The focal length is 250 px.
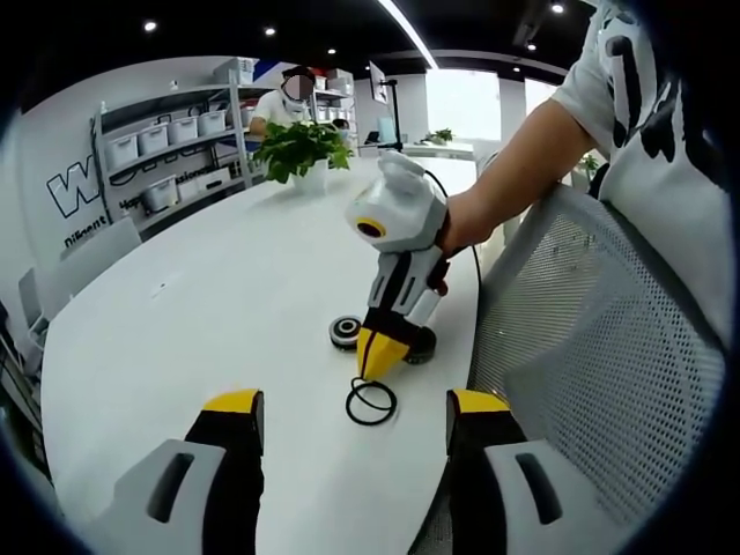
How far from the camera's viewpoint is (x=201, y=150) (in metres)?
2.123

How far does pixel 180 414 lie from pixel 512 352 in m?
0.377

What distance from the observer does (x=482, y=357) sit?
0.892ft

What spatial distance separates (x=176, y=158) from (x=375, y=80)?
2.216 metres

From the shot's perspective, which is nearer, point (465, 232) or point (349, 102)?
point (465, 232)

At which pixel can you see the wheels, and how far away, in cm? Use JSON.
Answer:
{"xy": [346, 332], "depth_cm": 25.8}

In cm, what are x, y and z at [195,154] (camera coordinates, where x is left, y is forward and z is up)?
(197.6, 206.7, 148.4)

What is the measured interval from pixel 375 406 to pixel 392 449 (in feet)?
0.150

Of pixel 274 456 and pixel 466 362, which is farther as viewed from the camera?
pixel 466 362

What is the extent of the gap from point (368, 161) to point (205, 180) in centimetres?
178.6

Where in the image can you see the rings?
(370, 401)

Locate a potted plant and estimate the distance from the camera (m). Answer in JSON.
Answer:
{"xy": [298, 149], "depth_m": 0.756}

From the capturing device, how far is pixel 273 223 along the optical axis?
637 mm

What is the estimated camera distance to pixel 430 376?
227mm

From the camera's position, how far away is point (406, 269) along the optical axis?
0.235 meters

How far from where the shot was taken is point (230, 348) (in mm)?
271

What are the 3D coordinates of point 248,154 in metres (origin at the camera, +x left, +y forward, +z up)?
(1.305, 2.237, 1.413)

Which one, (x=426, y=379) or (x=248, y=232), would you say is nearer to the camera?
(x=426, y=379)

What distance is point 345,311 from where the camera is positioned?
31.8 cm

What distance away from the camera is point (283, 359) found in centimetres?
25.7
